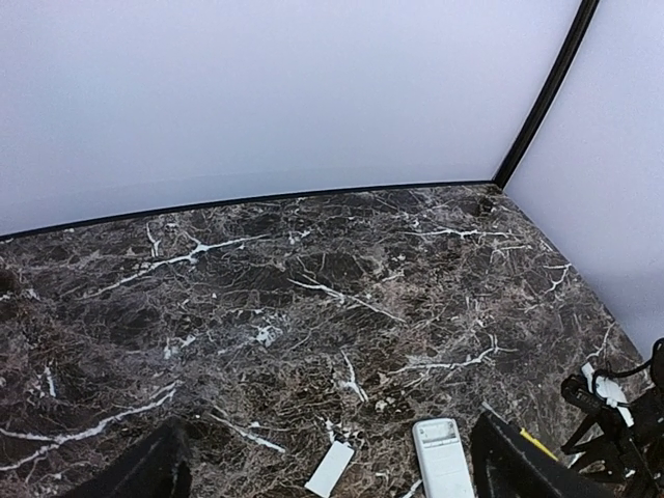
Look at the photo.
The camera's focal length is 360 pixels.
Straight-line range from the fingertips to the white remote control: 317 millimeters.
